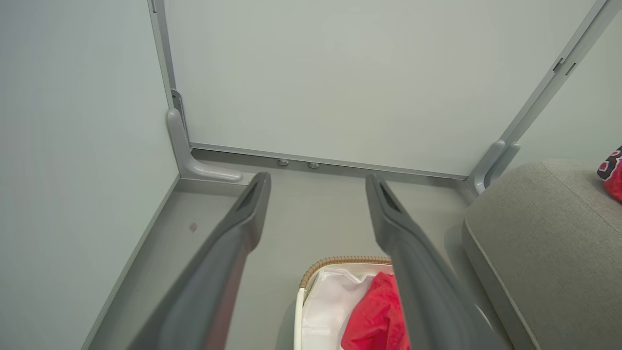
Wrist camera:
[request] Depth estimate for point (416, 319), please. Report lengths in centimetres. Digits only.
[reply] 6.0
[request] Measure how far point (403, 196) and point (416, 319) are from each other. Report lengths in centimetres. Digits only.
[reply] 81.0
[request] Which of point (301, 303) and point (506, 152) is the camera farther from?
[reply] point (506, 152)
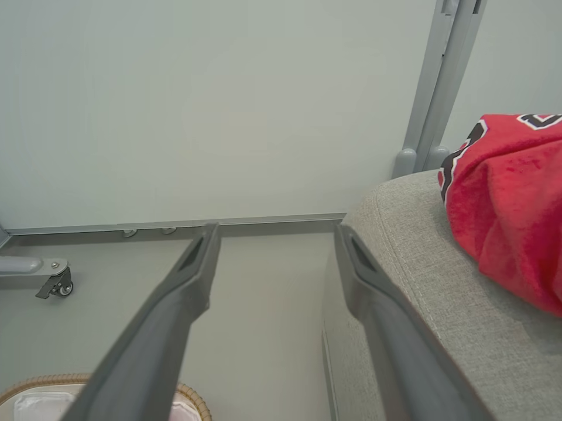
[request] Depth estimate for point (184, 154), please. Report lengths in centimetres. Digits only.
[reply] 57.8
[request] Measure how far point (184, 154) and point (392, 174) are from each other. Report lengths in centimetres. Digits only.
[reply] 44.1
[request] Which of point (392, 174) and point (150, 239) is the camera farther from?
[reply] point (150, 239)
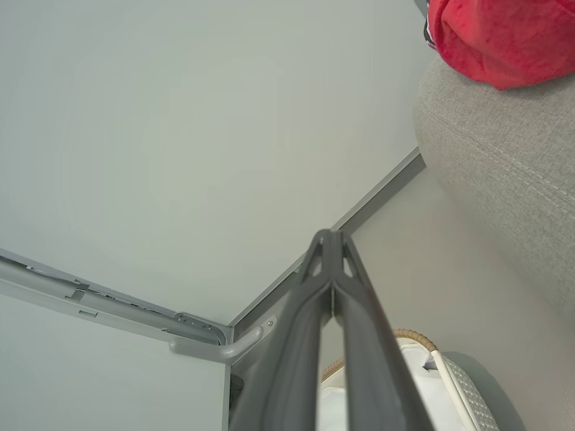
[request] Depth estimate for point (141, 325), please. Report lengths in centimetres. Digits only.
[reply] 78.0
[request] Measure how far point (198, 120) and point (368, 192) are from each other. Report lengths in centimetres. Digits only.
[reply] 42.4
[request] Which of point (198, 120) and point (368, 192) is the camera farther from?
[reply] point (368, 192)
